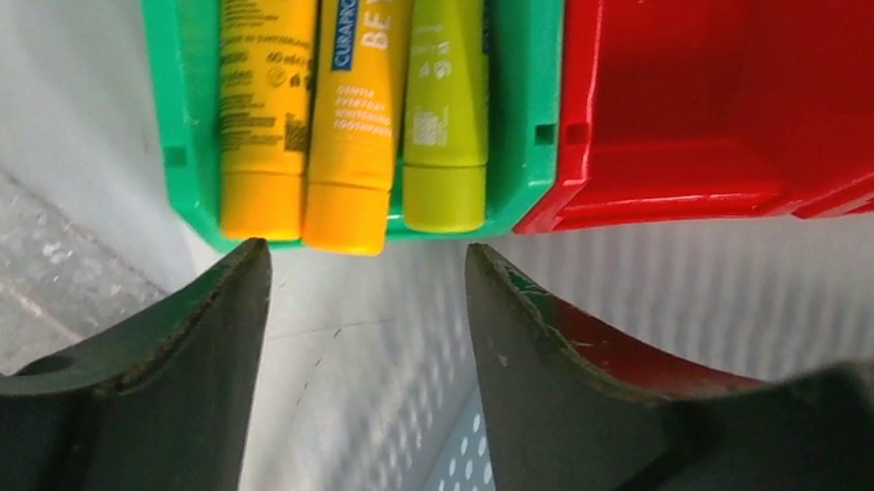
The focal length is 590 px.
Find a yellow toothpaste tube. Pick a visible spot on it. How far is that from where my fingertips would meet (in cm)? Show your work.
Where the fingertips would meet: at (365, 256), depth ≈ 14.9 cm
Yellow toothpaste tube: at (446, 107), depth ≈ 19.2 cm
Ahead = object depth - fingertip depth = 19.2 - 14.9 = 4.3 cm
Right of the fingertips ≈ 2.6 cm
Down from the fingertips ≈ -4.3 cm
Straight-line distance = √(ahead² + right² + down²) = √(4.3² + 2.6² + (-4.3)²) = 6.6 cm
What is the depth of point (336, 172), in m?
0.20
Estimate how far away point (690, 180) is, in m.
0.23
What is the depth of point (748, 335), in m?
0.31
